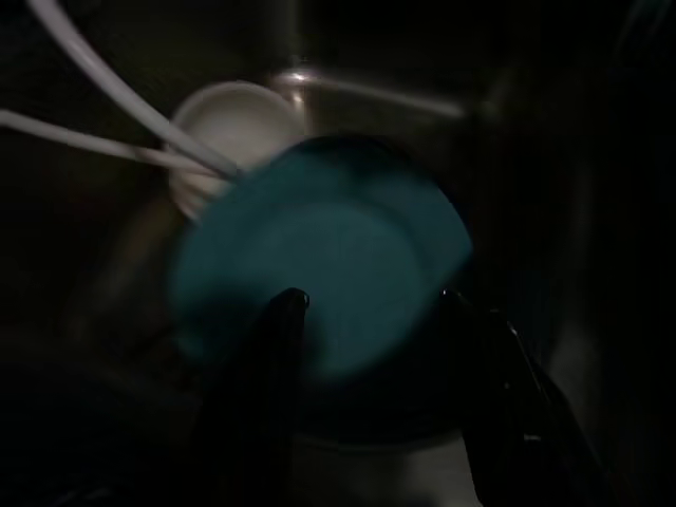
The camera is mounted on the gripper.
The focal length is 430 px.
What is the distance between the bowl at pixel (x=329, y=254) and pixel (x=335, y=201), measured point to point?
3.4 cm
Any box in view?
No
